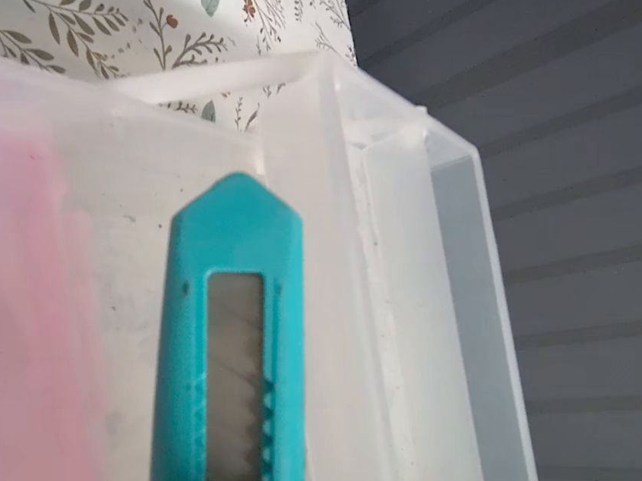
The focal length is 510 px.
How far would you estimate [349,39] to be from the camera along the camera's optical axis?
0.50m

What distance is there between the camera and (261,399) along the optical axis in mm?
84

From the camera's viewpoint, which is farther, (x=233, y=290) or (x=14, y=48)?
(x=14, y=48)

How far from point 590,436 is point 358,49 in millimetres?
418

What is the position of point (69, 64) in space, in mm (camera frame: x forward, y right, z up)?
(218, -111, 72)

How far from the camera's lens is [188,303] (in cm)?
8.5

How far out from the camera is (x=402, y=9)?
57.4 cm

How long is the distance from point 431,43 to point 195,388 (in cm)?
53.0

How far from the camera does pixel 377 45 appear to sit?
587 millimetres

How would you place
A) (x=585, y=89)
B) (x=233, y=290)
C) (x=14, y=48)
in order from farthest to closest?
1. (x=585, y=89)
2. (x=14, y=48)
3. (x=233, y=290)

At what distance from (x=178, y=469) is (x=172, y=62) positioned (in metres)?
0.24

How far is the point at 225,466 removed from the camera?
80 mm

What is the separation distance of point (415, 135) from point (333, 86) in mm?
60

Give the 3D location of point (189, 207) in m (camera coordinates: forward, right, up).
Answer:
(0.089, -0.024, 0.005)

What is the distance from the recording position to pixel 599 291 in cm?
48.5

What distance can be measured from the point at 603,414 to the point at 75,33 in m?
0.49

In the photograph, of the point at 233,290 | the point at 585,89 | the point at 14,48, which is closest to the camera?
the point at 233,290

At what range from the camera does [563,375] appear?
495mm

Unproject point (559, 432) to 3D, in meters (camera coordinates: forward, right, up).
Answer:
(0.496, 0.209, -0.165)

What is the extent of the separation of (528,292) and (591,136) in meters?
0.13

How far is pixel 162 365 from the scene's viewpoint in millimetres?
83
